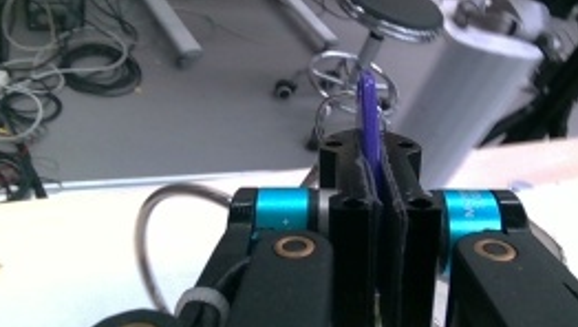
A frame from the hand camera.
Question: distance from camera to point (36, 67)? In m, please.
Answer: about 1.349 metres

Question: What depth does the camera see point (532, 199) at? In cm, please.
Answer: about 51.2 centimetres

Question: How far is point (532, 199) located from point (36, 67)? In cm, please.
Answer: about 131.0 centimetres

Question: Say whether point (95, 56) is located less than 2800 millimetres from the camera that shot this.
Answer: yep

